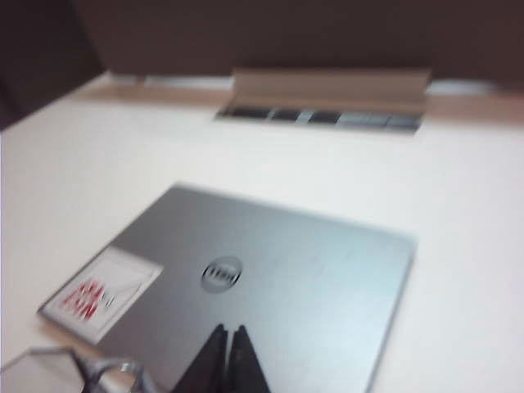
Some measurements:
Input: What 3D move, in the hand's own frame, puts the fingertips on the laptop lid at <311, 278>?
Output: Right 0.047 metres, down 0.166 metres and forward 0.194 metres
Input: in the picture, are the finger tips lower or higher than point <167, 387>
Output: Higher
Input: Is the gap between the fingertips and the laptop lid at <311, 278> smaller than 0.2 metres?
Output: No
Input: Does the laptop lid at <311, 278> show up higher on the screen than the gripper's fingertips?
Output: Yes
